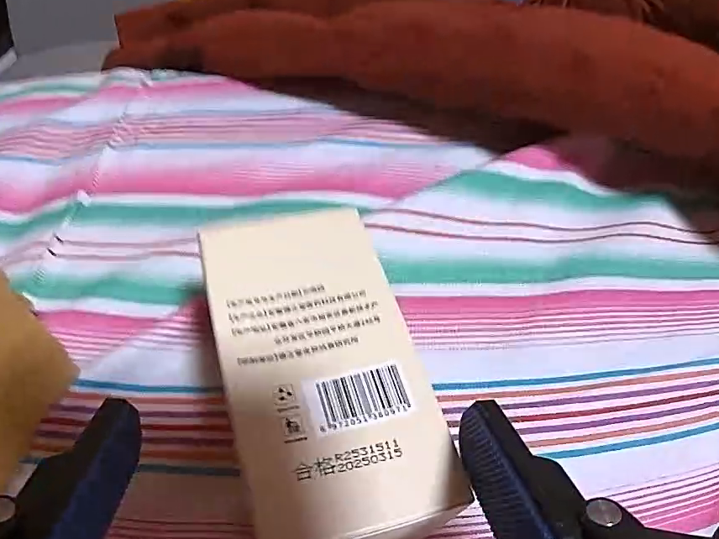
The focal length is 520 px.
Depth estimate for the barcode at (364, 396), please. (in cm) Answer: It's about 11.9 centimetres away.
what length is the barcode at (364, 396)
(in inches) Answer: Looks like 0.9 inches.
